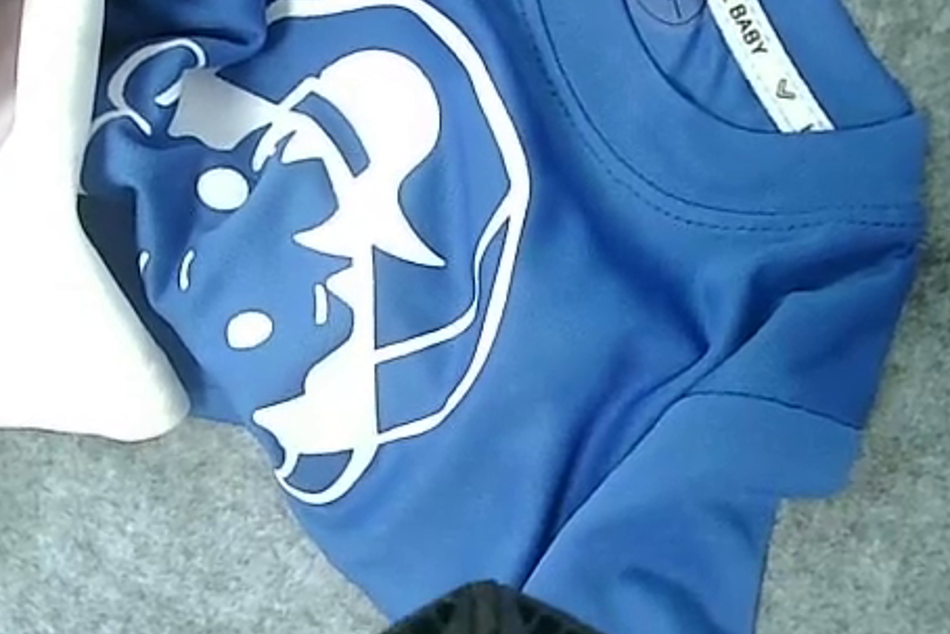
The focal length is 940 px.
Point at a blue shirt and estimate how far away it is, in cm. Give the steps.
Pixel: (662, 325)
Opposite edges: (96, 252), (885, 352)
Apparent size = sqrt((885 - 96)**2 + (352 - 252)**2) = 795 px
Physical size ~ 18.6 cm
Distance from the camera = focal length * physical size / apparent size = 940 * 18.6 / 795 = 22.0 cm
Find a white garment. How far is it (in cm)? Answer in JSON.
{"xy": [11, 258], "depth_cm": 21.9}
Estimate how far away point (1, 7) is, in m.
0.209
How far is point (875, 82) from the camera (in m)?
0.221
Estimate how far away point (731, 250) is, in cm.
22.6
